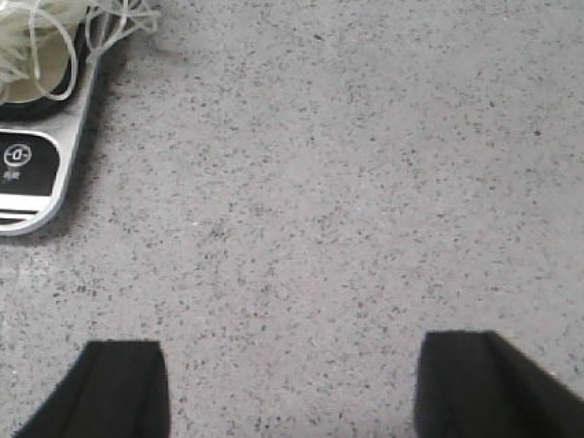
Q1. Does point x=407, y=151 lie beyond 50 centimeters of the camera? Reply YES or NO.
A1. NO

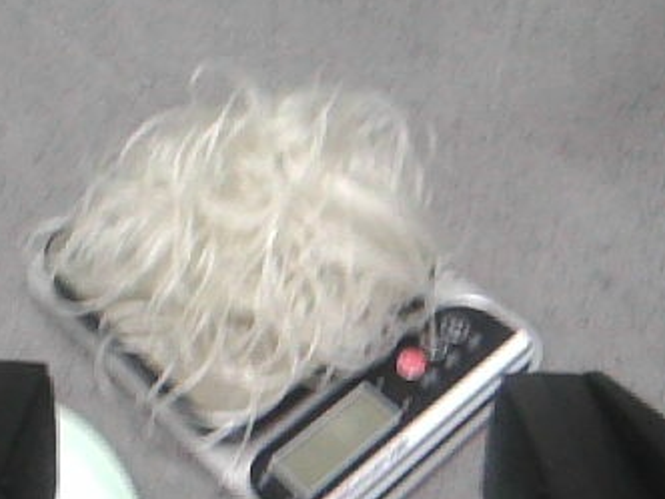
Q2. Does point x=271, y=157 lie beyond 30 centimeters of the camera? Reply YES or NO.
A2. YES

